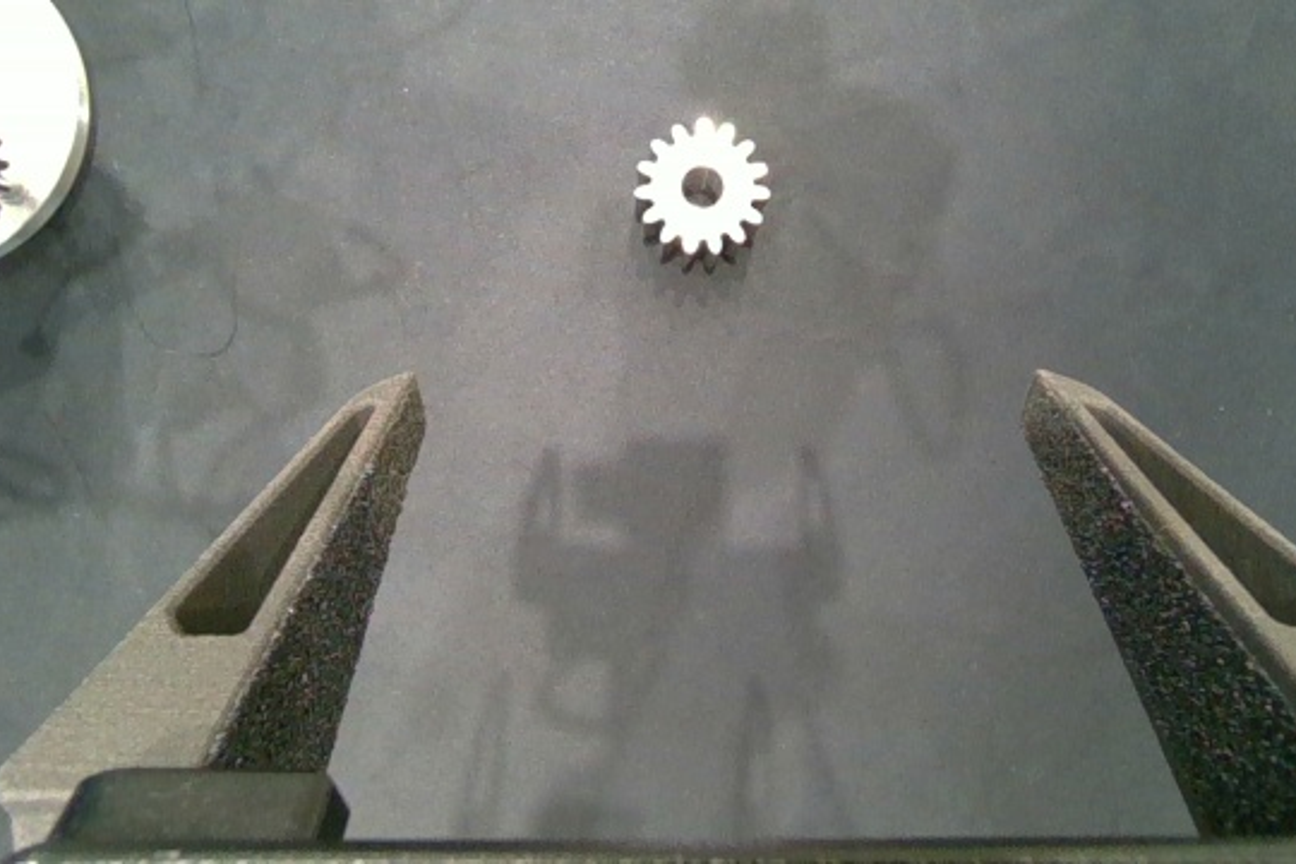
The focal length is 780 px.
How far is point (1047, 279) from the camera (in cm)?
31.9
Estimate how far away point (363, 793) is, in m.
0.32
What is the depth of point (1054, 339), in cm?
31.9
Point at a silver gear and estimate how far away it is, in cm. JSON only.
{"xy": [702, 159], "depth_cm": 28.8}
